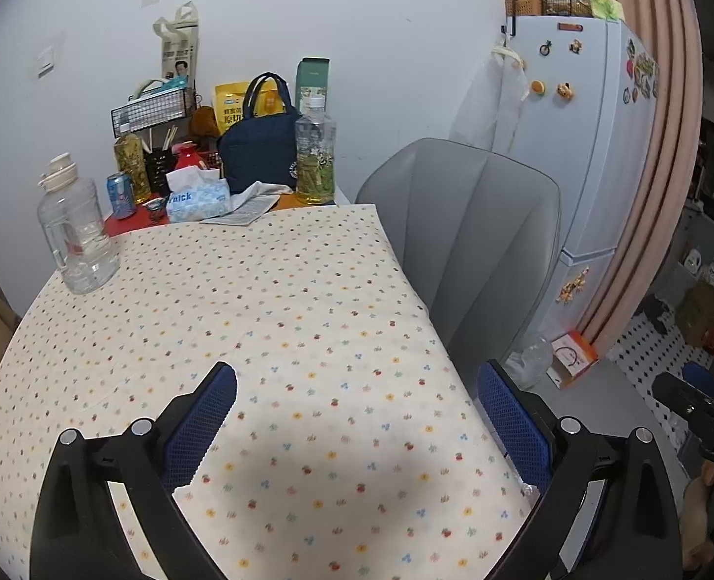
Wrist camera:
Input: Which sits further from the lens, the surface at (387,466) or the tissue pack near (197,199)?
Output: The tissue pack near (197,199) lies farther out.
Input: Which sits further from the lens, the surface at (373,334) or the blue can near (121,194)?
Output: The blue can near (121,194) lies farther out.
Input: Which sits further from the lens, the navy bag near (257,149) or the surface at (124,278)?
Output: The navy bag near (257,149) lies farther out.
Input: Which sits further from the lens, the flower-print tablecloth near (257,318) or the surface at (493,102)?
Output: The surface at (493,102) lies farther out.
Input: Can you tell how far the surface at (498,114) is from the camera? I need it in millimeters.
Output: That's 963mm.
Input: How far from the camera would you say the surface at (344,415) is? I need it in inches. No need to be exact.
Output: 10in.
